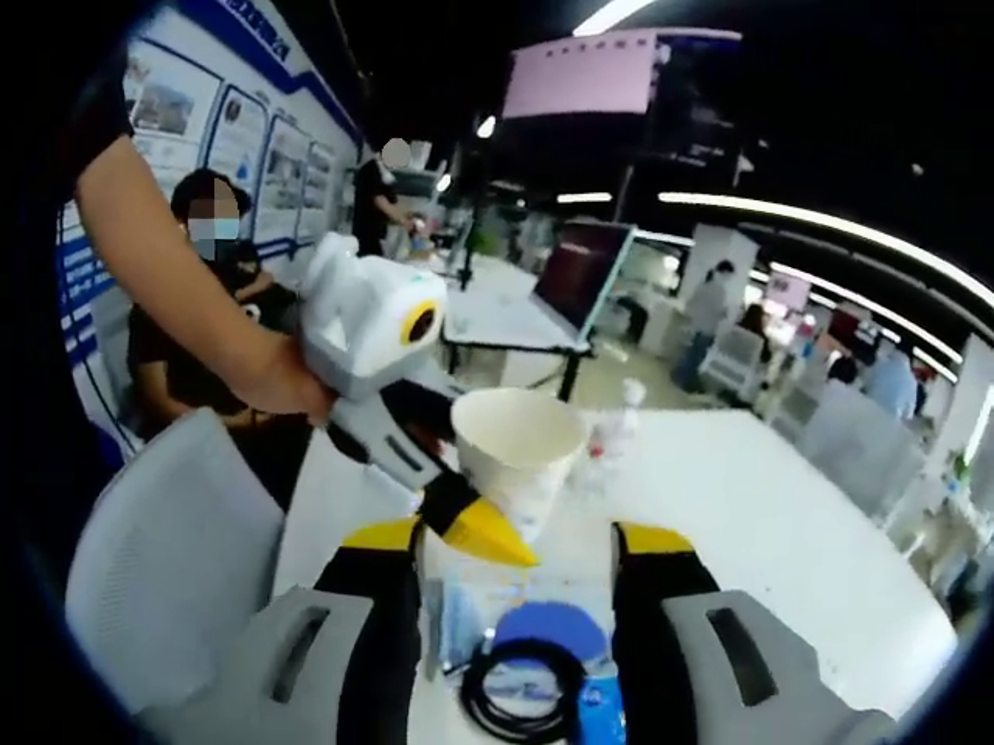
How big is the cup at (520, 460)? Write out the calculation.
Physical size ≈ 6.0 cm
Endpoints: (454, 427), (564, 482)
Apparent size = √((564 - 454)² + (482 - 427)²) = 123 px
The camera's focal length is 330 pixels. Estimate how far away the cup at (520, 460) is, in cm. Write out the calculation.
Distance = focal length · physical size / apparent size = 330 · 6.0 / 123 = 16.1 cm
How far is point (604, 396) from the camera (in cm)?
263.3
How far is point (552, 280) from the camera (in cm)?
78.4
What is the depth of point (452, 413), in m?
0.17
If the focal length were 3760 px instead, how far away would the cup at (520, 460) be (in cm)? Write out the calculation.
Distance = focal length · physical size / apparent size = 3760 · 6.0 / 123 = 183.4 cm
